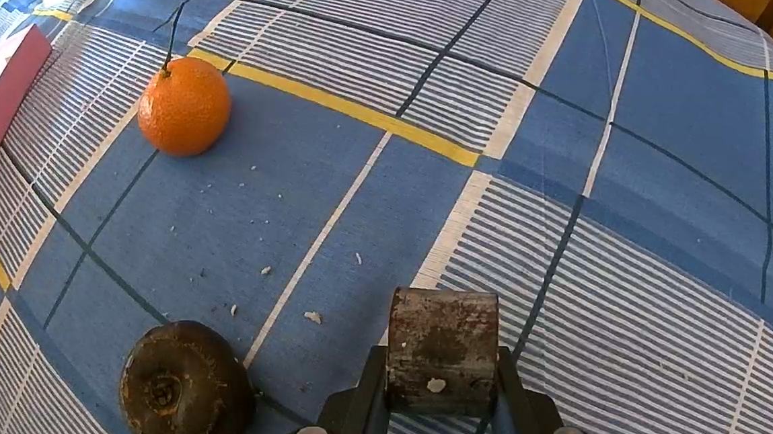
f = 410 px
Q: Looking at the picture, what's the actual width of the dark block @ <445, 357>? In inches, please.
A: 1.1
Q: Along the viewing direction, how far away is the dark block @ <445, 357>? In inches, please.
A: 3.9
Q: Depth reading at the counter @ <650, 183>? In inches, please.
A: 6.0
